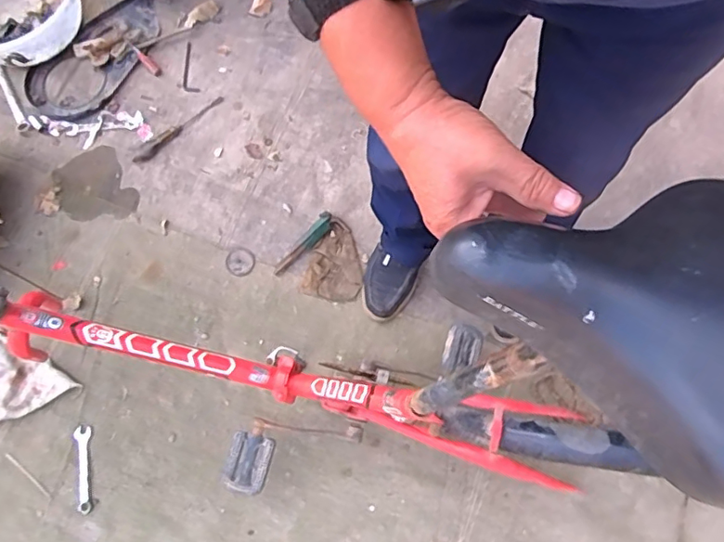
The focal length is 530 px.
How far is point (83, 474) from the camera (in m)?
0.99
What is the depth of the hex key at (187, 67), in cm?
126.7
